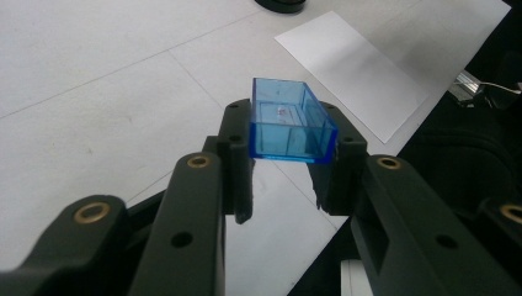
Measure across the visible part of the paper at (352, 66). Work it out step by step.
True size ≈ 14.8 cm
Edges: (306, 23), (407, 119)
Size in pixels = √((407 - 306)² + (119 - 23)²) = 139 px
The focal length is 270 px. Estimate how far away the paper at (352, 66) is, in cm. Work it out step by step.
Distance from the camera = focal length × true size / size in pixels = 270 × 14.8 / 139 = 28.7 cm
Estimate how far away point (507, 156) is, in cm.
24.1
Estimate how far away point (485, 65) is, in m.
0.97
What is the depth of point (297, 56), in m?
0.27
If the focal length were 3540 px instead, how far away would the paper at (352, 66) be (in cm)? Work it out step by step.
Distance from the camera = focal length × true size / size in pixels = 3540 × 14.8 / 139 = 376.9 cm
